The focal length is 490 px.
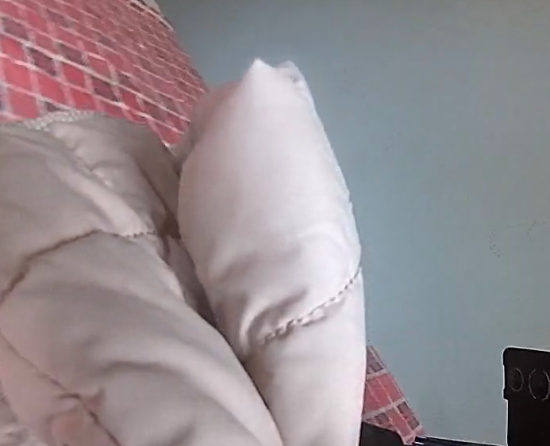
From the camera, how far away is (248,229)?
9.0 centimetres

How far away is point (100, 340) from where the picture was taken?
70 mm

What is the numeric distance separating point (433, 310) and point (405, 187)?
0.326 m

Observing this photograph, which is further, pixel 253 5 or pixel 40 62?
pixel 253 5

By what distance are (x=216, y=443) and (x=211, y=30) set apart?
1781 millimetres

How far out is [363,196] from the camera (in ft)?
4.257

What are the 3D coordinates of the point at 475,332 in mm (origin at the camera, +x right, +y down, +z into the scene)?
(491, 263, 1107)

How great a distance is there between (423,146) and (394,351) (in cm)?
53.9

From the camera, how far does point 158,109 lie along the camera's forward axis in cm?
69.2

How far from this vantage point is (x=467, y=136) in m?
1.174

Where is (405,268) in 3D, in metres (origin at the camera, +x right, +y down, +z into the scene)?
(0.333, 0.113, 1.216)

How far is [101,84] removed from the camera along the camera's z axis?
0.603 m

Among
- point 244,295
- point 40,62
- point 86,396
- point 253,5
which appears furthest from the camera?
point 253,5

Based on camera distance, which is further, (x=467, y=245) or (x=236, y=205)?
(x=467, y=245)

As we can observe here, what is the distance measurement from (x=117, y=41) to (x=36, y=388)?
0.788m

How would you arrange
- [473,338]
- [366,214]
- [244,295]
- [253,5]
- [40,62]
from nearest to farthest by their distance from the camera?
[244,295], [40,62], [473,338], [366,214], [253,5]

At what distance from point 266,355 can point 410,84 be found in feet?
4.269

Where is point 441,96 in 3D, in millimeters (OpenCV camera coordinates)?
(438, -344, 1219)

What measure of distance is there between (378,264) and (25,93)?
991 mm

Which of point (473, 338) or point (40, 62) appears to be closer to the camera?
point (40, 62)

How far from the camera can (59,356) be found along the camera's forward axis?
0.068m

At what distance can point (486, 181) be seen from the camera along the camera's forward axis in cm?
113.7

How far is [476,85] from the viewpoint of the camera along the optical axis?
117.4cm
